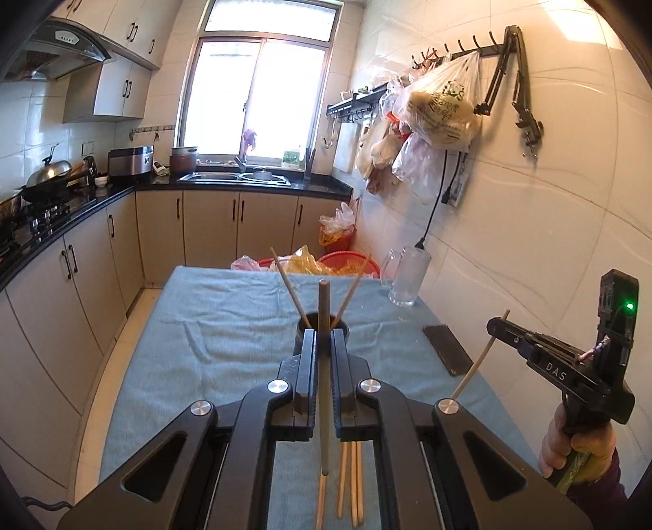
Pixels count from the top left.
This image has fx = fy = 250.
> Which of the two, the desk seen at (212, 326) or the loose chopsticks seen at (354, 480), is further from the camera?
The desk.
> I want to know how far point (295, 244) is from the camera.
1.656 m.
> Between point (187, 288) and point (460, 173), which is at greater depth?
Point (460, 173).
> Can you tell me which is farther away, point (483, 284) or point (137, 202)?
Point (137, 202).
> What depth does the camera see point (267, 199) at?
1.465 m.
